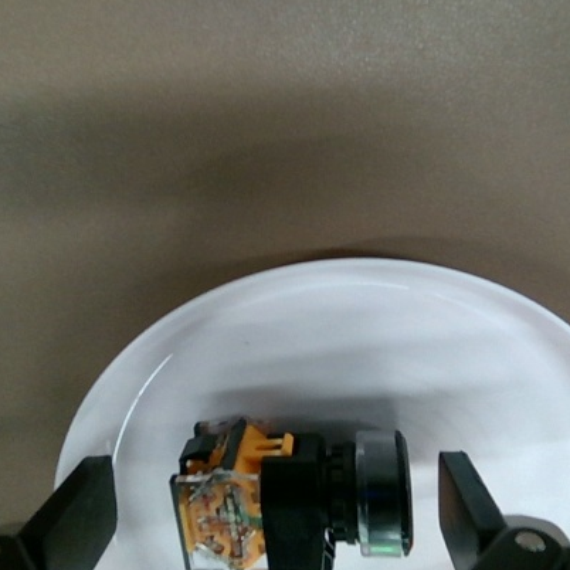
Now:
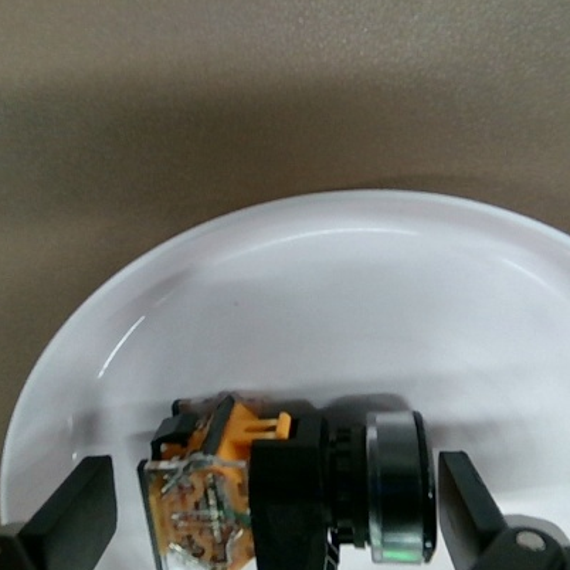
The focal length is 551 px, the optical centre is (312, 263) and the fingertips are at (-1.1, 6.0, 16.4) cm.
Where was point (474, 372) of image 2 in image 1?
[444, 395]
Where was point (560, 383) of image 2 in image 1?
[516, 403]
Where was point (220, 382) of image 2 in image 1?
[234, 405]
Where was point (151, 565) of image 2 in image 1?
[179, 560]
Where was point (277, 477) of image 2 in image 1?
[283, 488]
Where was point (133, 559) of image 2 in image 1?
[162, 557]
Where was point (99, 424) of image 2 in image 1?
[136, 443]
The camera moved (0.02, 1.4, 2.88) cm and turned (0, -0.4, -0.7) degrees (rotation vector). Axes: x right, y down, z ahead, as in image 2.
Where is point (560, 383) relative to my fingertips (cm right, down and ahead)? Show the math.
Same point in image 1: (516, 403)
Lens distortion: small
With the camera's turn undone = (516, 403) rotated by (0, 0.4, 0.7) degrees = (519, 406)
Parallax in x = 519 - 560 = -41 px
Pixels from centre = 519 - 312 = 207 px
Depth = (focal length * move right - pixels from centre * move ahead) / parallax = (551 * 0.02 - 207 * 2.88) / (-41) = (11.02 - 596.16) / (-41) = -585.14 / (-41) = 14.3 cm
Right of the camera = (x - centre x) * depth / focal length = (560 - 312) * 14.3 / 551 = 6.4 cm
Down from the camera = (y - centre y) * depth / focal length = (383 - 263) * 14.3 / 551 = 3.1 cm
Offset = (right, down, depth) - fingertips = (6.4, 3.1, 14.3) - (-1.1, 6.0, 16.4) = (7.5, -2.9, -2.1) cm
Between the fingers? no
